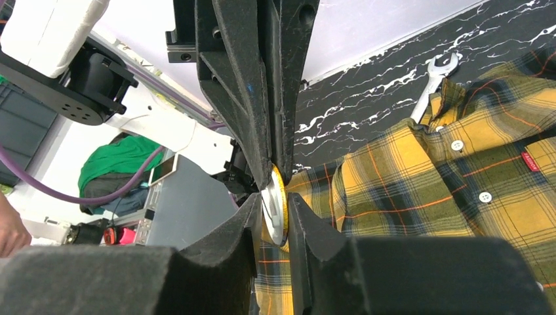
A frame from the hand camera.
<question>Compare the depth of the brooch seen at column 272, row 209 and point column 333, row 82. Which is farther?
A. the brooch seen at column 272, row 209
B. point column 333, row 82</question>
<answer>B. point column 333, row 82</answer>
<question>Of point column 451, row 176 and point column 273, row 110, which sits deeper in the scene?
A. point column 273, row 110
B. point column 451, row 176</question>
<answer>B. point column 451, row 176</answer>
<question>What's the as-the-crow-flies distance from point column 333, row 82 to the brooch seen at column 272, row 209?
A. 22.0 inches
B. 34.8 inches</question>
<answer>A. 22.0 inches</answer>
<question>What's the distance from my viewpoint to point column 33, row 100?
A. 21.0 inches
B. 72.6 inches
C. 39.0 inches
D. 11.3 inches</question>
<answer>B. 72.6 inches</answer>
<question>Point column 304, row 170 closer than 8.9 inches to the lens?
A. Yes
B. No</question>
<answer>B. No</answer>
